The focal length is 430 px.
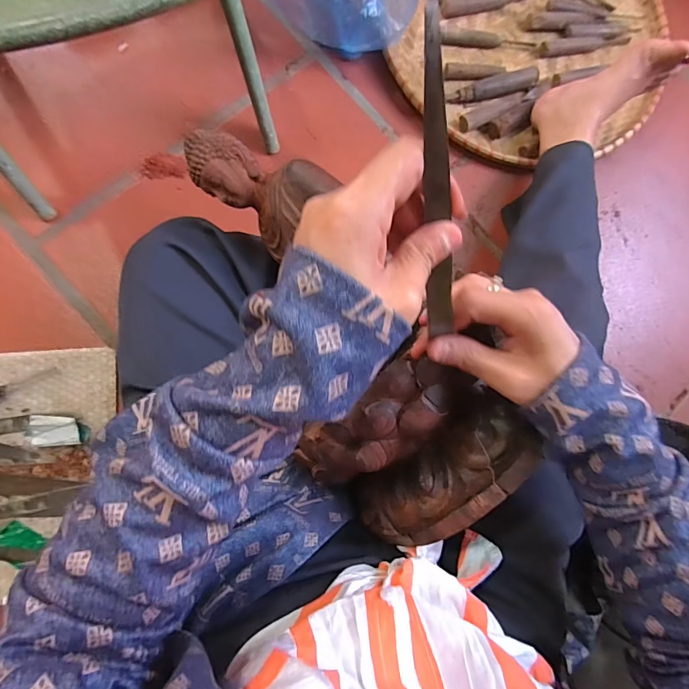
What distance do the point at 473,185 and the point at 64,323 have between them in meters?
0.618

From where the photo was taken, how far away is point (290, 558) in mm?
317

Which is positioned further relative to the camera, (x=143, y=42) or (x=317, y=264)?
(x=143, y=42)

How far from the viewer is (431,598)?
0.969 ft

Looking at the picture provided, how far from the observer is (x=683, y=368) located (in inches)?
25.72

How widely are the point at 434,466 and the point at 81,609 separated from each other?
0.756 feet

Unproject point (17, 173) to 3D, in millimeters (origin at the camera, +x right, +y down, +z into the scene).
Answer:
(-392, -204, 533)

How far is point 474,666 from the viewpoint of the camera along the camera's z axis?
23.9 cm

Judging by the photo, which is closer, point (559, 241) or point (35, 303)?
point (559, 241)

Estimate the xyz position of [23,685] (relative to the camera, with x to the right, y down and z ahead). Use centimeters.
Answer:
(-13.5, 14.4, 18.2)

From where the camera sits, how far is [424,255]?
20.4 centimetres

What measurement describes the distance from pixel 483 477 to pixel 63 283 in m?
0.589

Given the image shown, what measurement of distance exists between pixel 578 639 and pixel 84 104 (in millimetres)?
972

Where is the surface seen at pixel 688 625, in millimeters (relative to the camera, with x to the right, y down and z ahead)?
(216, 177, 258)

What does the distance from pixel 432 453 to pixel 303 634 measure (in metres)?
0.150

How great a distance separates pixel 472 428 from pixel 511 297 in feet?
0.368

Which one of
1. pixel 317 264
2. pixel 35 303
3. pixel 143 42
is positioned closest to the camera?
pixel 317 264

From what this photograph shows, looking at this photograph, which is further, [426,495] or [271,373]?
[426,495]

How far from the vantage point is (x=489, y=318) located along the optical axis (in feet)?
0.827

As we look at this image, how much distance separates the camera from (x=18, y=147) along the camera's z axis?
0.582 meters

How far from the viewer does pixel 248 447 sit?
7.86 inches

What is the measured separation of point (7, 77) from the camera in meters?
0.628

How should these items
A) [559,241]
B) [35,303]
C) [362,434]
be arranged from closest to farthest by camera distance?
[362,434] < [559,241] < [35,303]
